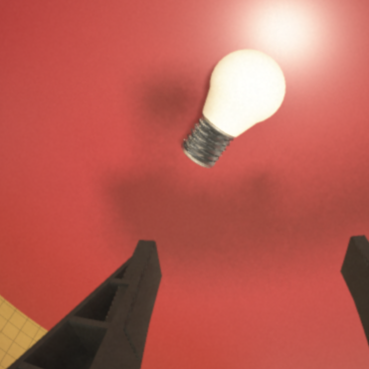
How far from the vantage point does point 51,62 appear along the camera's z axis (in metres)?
0.185

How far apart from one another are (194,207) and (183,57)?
0.114 m

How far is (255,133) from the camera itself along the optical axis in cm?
18.5

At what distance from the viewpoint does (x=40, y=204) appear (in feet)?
0.808

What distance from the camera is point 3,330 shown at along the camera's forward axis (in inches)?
14.63

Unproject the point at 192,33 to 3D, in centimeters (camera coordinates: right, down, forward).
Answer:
(0.3, -10.0, 16.3)

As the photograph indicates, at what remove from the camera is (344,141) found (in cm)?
17.6

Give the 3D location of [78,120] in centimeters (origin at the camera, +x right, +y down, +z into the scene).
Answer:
(-8.5, -4.9, 20.3)

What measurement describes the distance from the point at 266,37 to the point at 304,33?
0.027 meters

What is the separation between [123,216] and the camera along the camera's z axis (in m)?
0.234

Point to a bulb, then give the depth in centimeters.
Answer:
(235, 104), 13.9 centimeters

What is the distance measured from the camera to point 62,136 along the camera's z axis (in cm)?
21.1

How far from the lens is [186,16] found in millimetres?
158

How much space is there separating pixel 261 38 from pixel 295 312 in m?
0.266
